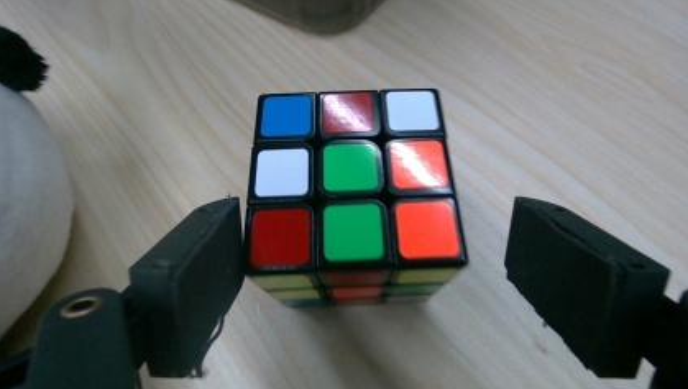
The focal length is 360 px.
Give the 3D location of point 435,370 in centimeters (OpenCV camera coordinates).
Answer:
(3.3, 6.3, 12.7)

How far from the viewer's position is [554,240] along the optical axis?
7.6 centimetres

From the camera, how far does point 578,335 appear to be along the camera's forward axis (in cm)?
7.0

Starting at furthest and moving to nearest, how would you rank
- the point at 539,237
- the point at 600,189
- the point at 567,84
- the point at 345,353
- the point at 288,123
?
the point at 567,84, the point at 600,189, the point at 345,353, the point at 288,123, the point at 539,237

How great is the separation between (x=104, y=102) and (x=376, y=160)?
0.16m

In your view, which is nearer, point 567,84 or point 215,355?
point 215,355

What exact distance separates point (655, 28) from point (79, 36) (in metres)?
0.33

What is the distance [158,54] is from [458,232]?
19.4 centimetres

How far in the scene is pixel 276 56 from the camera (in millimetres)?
196

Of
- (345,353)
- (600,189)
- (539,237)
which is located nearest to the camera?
(539,237)

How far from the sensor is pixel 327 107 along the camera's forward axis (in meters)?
0.11

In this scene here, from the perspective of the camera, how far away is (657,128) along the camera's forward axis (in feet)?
0.56

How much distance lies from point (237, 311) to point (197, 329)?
0.07 m

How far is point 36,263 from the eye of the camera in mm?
113

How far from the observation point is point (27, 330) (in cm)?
13.1

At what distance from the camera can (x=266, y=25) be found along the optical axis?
0.21m

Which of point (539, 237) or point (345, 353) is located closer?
point (539, 237)

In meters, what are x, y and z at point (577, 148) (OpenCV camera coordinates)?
(0.109, -0.021, 0.165)

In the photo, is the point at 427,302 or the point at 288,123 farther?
the point at 427,302

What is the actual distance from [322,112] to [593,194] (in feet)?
0.42

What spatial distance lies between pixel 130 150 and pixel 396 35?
0.15 m

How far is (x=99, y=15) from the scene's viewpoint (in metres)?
0.21

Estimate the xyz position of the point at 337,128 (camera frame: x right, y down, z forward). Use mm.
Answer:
(-2, -19, 104)
